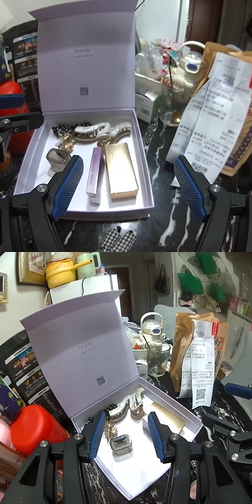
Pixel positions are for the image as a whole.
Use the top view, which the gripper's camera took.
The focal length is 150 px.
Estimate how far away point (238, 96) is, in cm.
19.0
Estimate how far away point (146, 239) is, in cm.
18.2
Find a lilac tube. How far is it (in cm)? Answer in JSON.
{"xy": [94, 175], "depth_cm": 21.7}
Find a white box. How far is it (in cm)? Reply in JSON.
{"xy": [148, 184], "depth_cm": 21.4}
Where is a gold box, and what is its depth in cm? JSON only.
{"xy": [120, 169], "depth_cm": 24.3}
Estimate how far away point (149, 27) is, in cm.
79.9
